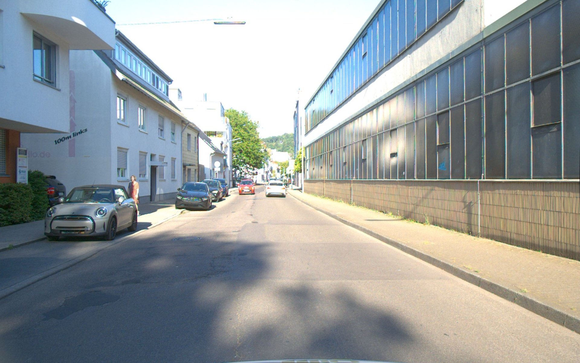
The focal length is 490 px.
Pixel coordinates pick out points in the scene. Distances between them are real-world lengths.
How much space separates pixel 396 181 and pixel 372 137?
4.46m

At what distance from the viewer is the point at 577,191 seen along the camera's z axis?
829 centimetres

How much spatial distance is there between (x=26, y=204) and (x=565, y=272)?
52.2ft

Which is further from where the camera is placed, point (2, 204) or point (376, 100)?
point (376, 100)

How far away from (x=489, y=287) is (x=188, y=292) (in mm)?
4404

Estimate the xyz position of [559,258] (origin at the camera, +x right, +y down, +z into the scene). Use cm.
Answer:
(463, 133, 853)

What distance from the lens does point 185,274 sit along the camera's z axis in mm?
8270

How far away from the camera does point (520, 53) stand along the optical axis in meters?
10.2

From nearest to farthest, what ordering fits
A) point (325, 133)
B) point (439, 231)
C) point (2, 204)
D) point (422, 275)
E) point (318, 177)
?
point (422, 275)
point (439, 231)
point (2, 204)
point (325, 133)
point (318, 177)

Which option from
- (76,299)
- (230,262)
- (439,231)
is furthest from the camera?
(439,231)

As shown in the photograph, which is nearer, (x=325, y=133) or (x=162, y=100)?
(x=162, y=100)

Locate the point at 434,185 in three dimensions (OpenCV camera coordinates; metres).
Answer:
(4.22, 0.21, 14.71)

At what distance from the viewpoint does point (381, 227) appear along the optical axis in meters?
15.4

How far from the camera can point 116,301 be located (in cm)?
658

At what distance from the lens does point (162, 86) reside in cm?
3561

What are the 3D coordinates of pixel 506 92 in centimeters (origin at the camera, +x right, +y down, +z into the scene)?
(464, -179, 1067)

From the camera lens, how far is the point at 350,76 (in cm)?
2769

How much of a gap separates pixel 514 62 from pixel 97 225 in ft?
35.2

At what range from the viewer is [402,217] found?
17706 mm

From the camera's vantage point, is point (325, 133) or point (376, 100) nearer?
point (376, 100)

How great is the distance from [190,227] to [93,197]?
3.50 metres

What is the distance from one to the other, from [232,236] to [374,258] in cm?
527

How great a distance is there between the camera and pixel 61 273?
910 cm
